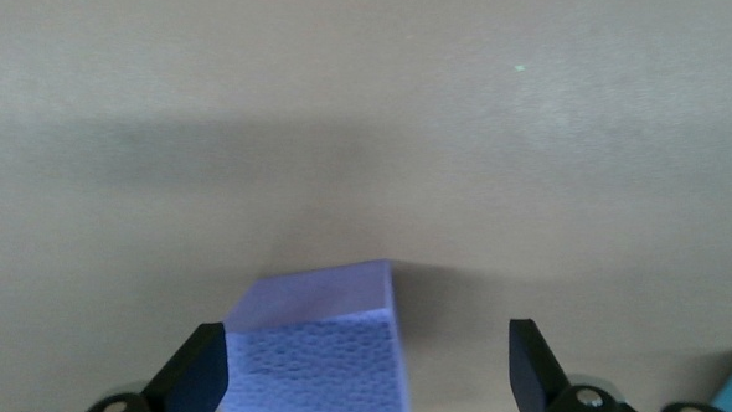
to reach the purple block at (325, 358) do the jaws go right? Write 1 for yes and 0 for no. 0
Looking at the wrist camera feed, what's the up/down separation between the purple block at (325, 358) and the gripper's pointing line in millimetres? down: 6
